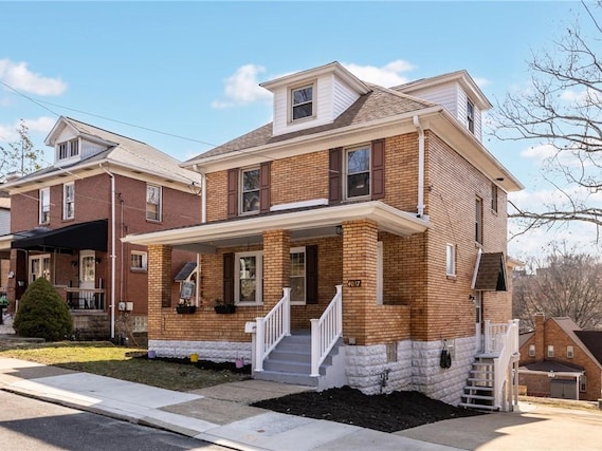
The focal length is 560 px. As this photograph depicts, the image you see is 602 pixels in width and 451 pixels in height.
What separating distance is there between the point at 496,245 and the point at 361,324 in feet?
33.5

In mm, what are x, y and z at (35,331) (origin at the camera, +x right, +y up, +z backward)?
(-8680, -3458, -18304)

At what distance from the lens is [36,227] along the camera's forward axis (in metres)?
24.7

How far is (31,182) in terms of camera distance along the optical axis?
82.2 ft

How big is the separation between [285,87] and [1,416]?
37.8ft

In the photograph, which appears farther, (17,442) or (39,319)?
(39,319)

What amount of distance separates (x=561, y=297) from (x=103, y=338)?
49416mm

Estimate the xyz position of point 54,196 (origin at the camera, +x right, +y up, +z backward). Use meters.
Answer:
(-10.73, 1.24, -24.38)

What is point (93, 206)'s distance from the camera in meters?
22.6

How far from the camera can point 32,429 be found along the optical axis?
7.42m

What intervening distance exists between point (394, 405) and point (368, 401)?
30.0 inches

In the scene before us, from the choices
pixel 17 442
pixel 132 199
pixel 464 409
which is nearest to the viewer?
pixel 17 442

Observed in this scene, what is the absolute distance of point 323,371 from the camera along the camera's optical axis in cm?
1094

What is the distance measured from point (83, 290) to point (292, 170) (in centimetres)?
1040

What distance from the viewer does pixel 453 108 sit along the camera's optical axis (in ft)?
54.6

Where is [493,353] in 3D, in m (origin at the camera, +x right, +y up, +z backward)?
(6.01, -3.99, -17.50)

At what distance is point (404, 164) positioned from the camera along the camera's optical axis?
45.3 feet

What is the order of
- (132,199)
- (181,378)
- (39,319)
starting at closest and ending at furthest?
(181,378), (39,319), (132,199)

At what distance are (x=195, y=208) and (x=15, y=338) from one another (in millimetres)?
10229

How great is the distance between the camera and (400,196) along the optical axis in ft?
45.4

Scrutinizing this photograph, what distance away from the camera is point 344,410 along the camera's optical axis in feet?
31.3

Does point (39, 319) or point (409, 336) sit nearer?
point (409, 336)
